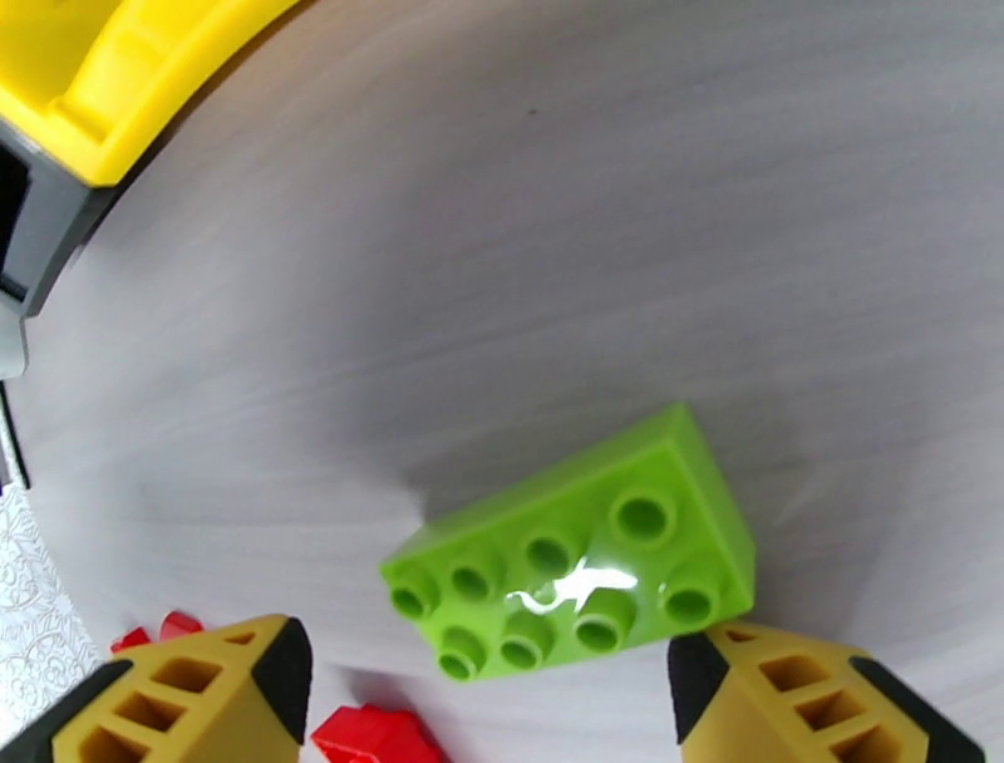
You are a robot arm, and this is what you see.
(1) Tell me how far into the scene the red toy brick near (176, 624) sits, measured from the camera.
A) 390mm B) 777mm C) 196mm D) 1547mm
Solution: C
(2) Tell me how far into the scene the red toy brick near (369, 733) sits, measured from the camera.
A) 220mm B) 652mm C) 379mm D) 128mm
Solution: D
